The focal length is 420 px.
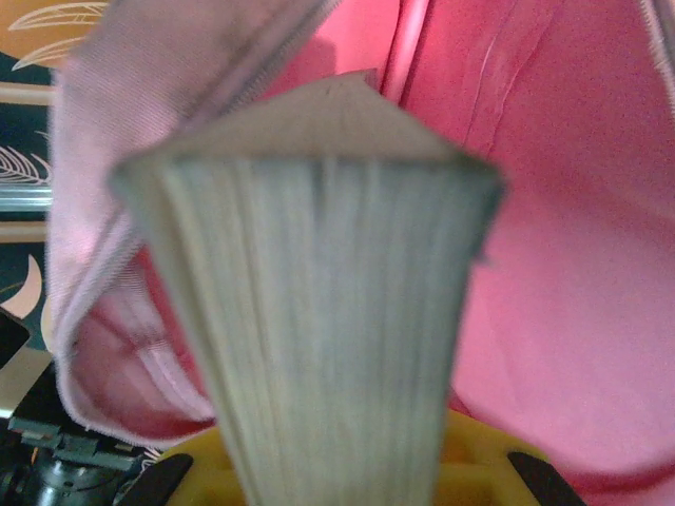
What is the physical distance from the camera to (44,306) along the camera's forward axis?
29.86 inches

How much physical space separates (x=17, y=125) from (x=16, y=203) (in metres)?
0.203

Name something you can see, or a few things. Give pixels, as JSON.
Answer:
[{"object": "blue book", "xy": [328, 317]}]

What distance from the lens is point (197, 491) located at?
0.055 metres

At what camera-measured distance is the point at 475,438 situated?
6.7 centimetres

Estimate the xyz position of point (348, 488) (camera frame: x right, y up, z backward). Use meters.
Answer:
(0.002, -0.031, -0.056)

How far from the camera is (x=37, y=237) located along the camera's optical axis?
805 mm

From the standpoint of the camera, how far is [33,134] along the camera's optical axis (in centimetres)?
69.3

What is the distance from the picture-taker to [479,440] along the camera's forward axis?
0.066 metres

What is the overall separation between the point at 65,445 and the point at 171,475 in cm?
21.6

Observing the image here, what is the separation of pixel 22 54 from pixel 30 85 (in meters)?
0.057

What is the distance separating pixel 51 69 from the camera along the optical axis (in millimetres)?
590

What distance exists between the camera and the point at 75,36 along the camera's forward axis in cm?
55.4

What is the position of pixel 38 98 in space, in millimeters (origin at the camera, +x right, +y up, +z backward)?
(-458, 244, -632)

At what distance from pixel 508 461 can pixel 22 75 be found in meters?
0.770
